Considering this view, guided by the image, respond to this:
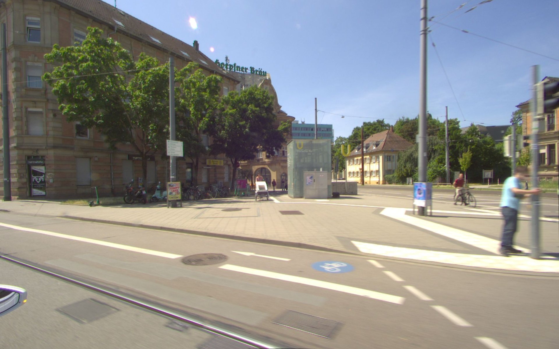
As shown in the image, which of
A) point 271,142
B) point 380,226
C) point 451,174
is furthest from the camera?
point 451,174

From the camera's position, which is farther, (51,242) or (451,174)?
(451,174)

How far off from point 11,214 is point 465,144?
55958mm

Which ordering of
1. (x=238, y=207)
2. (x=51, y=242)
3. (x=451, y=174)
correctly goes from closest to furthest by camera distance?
(x=51, y=242)
(x=238, y=207)
(x=451, y=174)

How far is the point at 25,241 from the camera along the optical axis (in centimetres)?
734

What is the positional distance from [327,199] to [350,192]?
312 inches

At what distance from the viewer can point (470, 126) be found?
158 ft

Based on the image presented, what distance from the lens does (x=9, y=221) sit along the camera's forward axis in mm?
11331

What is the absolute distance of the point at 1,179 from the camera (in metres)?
24.3

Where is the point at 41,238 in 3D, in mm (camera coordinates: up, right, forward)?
(-1534, -6539, 7827)

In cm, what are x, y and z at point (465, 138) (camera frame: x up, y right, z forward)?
(675, 3128, 4812)

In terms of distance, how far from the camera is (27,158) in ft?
74.2

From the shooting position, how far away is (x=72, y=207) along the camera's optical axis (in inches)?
638

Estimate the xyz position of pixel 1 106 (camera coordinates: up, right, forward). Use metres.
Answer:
(5.96, -23.59, 24.23)

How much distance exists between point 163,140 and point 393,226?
18.4 m

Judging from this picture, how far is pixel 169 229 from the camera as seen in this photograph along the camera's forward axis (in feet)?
29.4

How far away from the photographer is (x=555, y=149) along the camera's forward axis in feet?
120

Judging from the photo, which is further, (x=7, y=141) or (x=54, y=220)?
(x=7, y=141)

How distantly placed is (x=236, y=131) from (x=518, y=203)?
2533 centimetres

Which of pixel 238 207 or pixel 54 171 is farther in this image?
pixel 54 171

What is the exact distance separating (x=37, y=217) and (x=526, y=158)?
4111 centimetres

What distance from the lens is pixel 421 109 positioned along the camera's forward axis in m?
11.0

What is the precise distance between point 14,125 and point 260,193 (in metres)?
21.0
